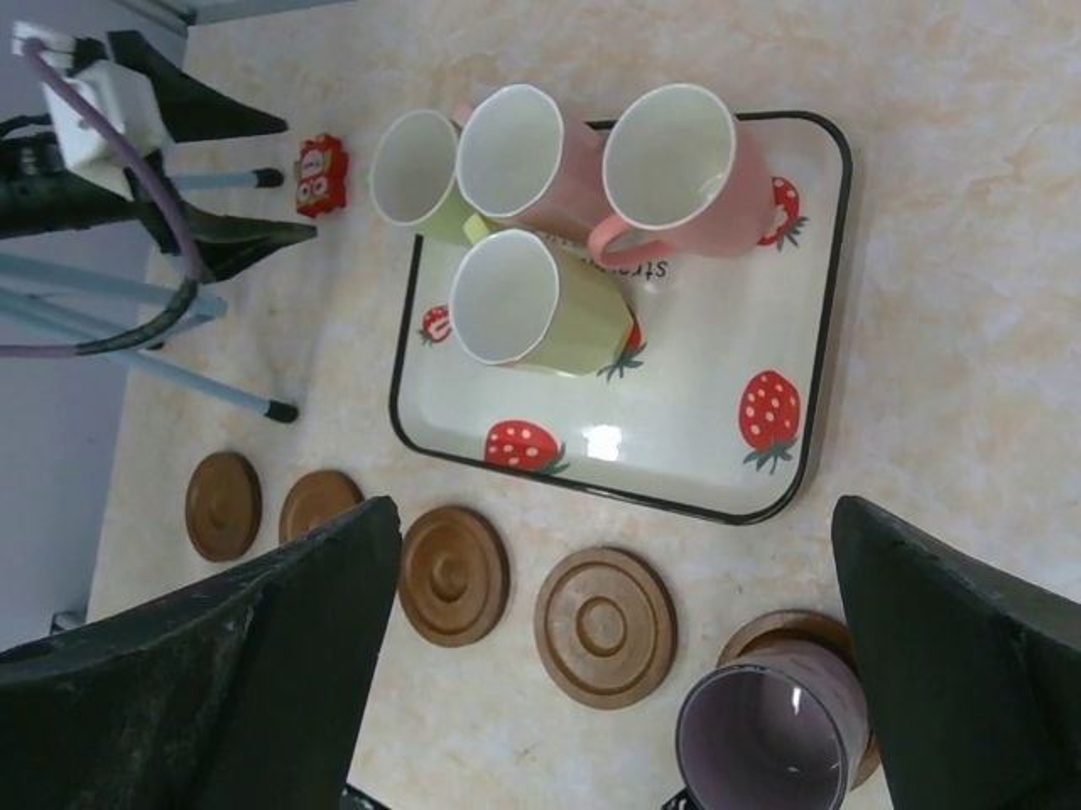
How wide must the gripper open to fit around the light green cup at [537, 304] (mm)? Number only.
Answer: 69
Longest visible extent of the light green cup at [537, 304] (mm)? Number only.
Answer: 117
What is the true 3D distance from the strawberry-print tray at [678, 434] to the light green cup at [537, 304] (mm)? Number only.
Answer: 135
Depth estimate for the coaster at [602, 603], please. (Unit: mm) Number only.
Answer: 512
